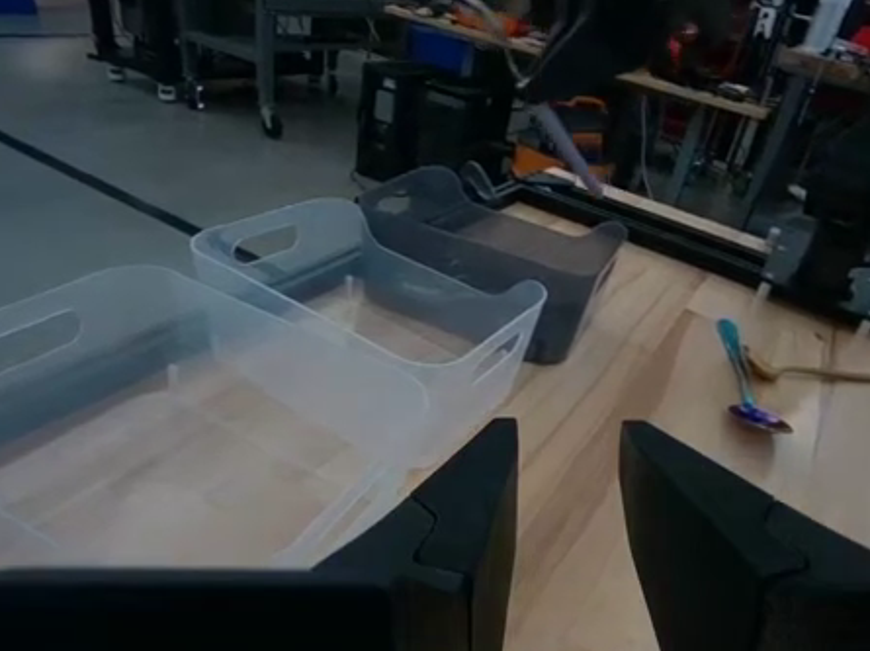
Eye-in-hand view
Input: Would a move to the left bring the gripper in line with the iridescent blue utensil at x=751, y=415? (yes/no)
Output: No
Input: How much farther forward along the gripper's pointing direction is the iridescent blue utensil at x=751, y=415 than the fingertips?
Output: 31.9 cm
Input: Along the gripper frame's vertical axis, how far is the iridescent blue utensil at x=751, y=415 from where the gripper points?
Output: Down 15.0 cm
